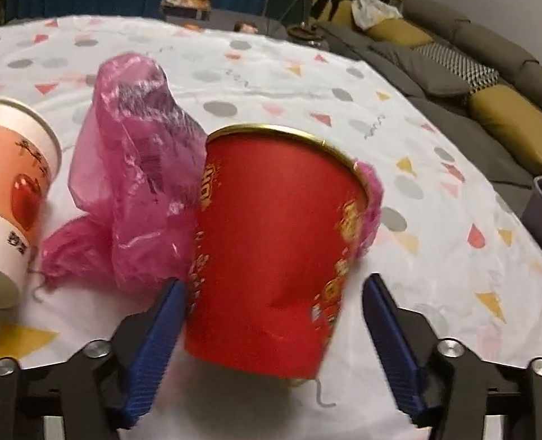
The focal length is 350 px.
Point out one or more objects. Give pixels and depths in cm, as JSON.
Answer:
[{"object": "red cup", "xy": [274, 250], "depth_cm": 10.7}]

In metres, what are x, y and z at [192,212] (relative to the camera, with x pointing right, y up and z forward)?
(-0.032, 0.003, 0.139)

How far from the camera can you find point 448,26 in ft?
6.45

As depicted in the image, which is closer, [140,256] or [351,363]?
[140,256]

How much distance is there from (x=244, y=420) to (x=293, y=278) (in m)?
0.07

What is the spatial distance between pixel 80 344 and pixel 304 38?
930 millimetres

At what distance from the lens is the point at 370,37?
7.291 feet

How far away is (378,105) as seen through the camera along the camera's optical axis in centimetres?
43.4

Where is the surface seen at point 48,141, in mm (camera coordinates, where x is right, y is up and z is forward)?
(-111, 37, 141)

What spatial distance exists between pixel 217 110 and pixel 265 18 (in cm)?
113.7

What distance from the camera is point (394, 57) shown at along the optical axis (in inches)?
69.91

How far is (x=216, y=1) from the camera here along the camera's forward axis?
2.60 m

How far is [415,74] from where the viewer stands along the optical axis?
1638mm

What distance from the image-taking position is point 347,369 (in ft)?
0.50

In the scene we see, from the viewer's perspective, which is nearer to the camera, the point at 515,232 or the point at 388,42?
the point at 515,232

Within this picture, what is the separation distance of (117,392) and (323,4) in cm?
282.7

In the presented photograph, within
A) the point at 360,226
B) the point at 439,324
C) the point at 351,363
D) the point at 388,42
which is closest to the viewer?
the point at 360,226

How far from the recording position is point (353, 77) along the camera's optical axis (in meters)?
0.49
